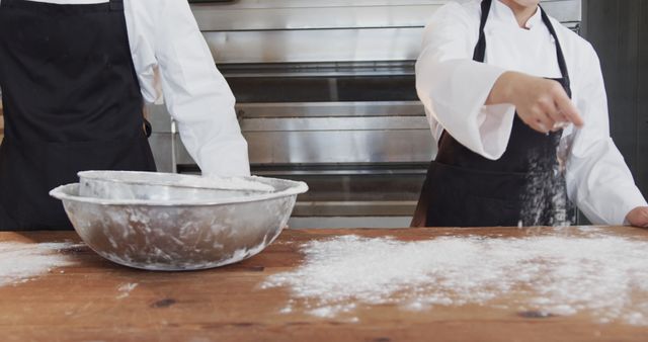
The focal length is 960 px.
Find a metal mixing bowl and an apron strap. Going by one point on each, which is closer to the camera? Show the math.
Metal mixing bowl: pixel (177, 218), depth: about 148.4 cm
Apron strap: pixel (558, 51), depth: about 247.1 cm
Depths: 148.4 < 247.1
Closer: metal mixing bowl
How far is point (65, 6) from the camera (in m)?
2.157
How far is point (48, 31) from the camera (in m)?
2.156
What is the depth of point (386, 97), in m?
3.322
